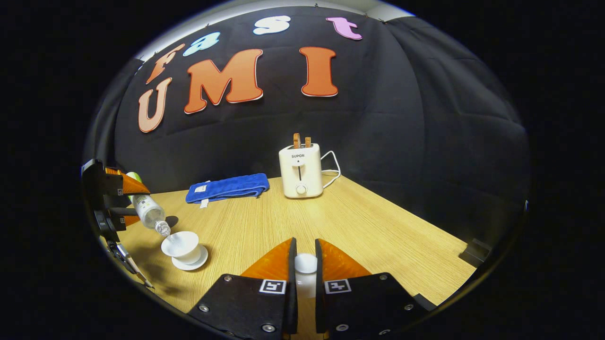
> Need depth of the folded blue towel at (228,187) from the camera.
0.581 m
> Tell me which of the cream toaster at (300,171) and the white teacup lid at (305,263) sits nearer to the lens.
The white teacup lid
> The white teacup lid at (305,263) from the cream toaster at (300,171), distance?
0.376 m
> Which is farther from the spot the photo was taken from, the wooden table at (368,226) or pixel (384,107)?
Pixel (384,107)
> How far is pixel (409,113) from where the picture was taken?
0.583 m
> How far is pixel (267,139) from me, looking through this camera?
0.655 m
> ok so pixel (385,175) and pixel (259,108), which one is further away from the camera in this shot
Pixel (385,175)
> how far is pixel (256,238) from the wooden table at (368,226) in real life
0.246 m
